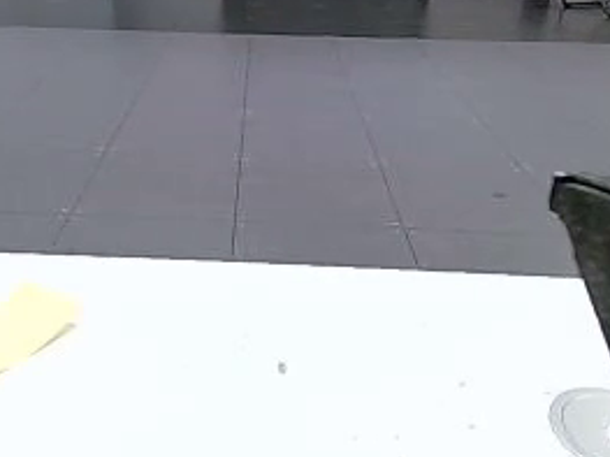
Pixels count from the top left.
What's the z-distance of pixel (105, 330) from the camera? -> about 410 millimetres
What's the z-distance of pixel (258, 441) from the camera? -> about 346 millimetres
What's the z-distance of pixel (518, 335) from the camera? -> about 433 millimetres
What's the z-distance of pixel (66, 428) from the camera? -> about 344 millimetres
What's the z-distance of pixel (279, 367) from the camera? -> about 393 millimetres
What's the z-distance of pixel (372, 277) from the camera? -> about 478 millimetres
